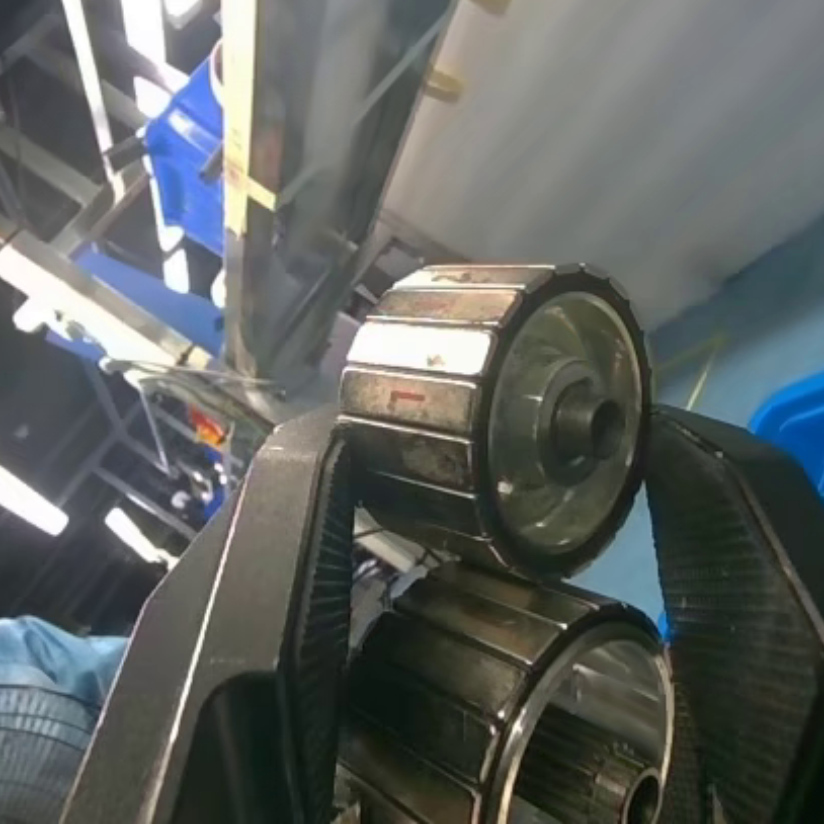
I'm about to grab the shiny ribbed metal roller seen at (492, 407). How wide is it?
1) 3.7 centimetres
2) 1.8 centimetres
1
